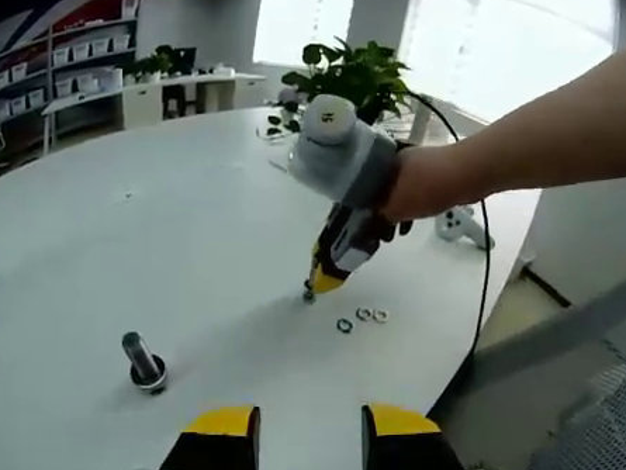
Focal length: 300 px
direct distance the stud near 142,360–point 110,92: 312.5 centimetres
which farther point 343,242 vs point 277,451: Point 343,242
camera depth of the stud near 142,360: 20.1 centimetres
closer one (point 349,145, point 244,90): Point 349,145
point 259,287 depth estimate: 35.6 centimetres
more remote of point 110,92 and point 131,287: Point 110,92
